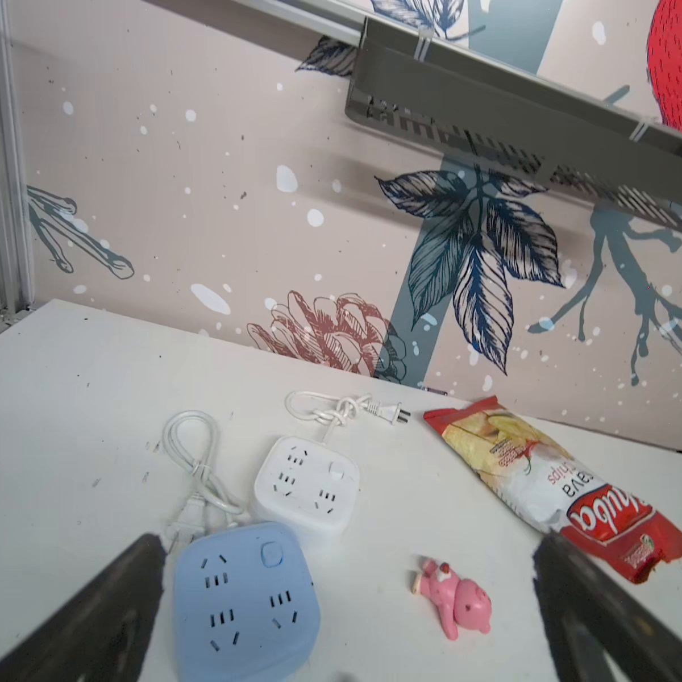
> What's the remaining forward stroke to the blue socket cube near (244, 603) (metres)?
0.104m
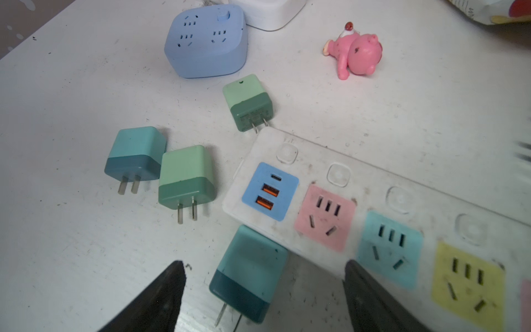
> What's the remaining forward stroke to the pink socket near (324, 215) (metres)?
0.038m
